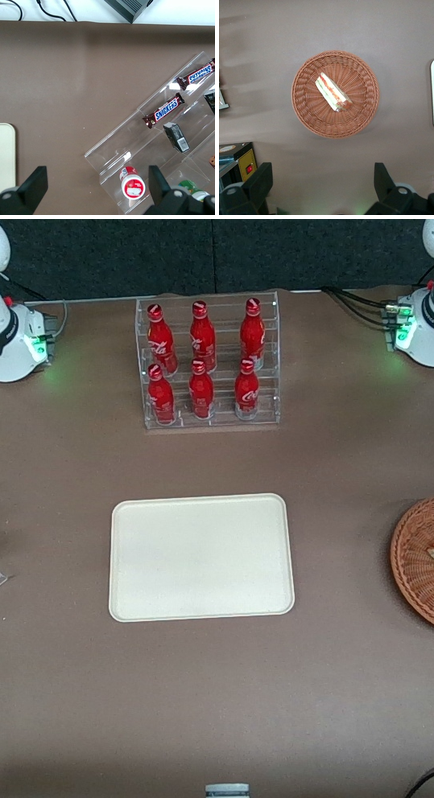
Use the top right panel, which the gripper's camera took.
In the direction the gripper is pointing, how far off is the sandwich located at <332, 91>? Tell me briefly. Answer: 39.3 cm more.
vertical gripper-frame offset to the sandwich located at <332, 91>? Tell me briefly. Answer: That's 4.5 cm up, gripper frame.
